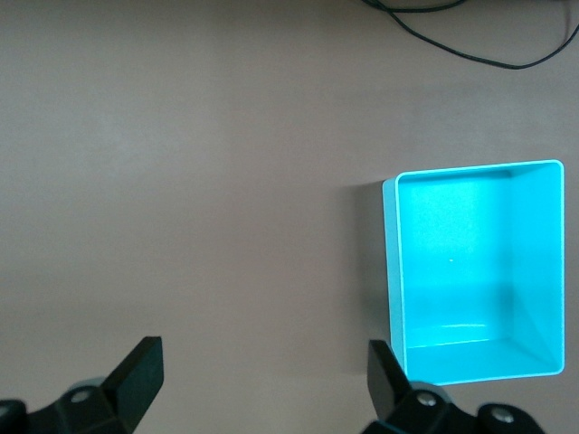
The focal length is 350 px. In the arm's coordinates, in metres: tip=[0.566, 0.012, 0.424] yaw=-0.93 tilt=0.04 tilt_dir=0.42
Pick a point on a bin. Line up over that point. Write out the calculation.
Bin: pixel (391, 272)
Spot straight below the gripper: (280, 234)
Gap right in the picture: about 0.178 m
Gap up in the picture: about -0.059 m
Picture right, in the arm's axes = (cos(yaw), sin(yaw)) = (cos(-0.93), sin(-0.93)) = (0.598, -0.802)
Picture up, in the arm's axes = (-sin(yaw), cos(yaw)) = (0.802, 0.598)
Move = gap right * picture right + gap up * picture up = 0.178 * (0.598, -0.802) + (-0.059) * (0.802, 0.598) = (0.059, -0.178) m
New position = tip + move = (0.566, 0.012) + (0.059, -0.178) = (0.625, -0.166) m
Length of the move = sqrt(0.059^2 + (-0.178)^2) = 0.188 m
Lined up before the move (within 0.02 m)? 0.188 >= 0.02, so no
